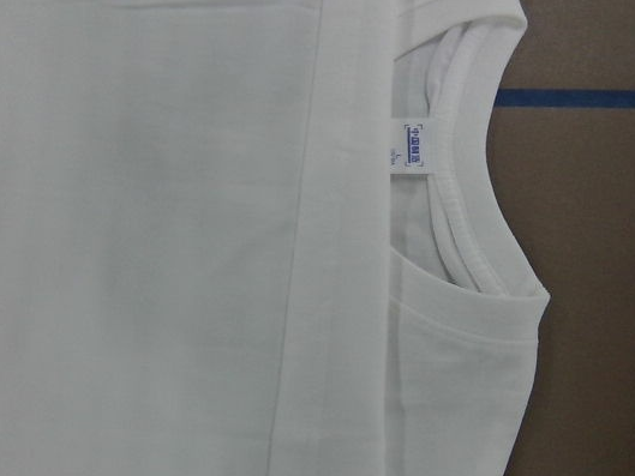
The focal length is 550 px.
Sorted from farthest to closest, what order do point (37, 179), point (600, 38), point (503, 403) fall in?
1. point (37, 179)
2. point (600, 38)
3. point (503, 403)

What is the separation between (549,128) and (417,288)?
4.18 inches

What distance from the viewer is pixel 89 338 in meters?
0.285

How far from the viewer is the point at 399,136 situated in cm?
28.5

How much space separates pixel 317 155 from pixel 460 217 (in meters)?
0.079

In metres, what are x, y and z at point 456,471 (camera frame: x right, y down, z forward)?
(0.064, 0.107, 0.251)

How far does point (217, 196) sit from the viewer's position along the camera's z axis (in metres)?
0.290

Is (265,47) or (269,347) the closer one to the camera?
(269,347)

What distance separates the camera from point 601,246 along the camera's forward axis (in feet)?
0.864

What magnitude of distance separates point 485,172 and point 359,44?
9.5cm

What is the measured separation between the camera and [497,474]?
0.249 meters

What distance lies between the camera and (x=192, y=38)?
0.310 m

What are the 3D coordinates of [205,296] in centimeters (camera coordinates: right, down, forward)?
(-5.6, 2.9, 28.1)

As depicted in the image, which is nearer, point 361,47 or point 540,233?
point 540,233

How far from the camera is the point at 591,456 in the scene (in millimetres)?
247

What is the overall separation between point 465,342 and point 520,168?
0.092m

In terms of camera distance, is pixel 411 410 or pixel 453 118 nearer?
pixel 411 410

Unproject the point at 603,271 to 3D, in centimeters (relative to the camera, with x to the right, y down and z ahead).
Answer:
(13.7, 1.6, 26.1)

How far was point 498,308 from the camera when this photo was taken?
0.260 metres

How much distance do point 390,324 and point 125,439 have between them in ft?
0.458

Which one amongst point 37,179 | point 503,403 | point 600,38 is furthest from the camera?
point 37,179

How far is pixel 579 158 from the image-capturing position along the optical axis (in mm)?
272

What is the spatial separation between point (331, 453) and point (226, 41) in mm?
222
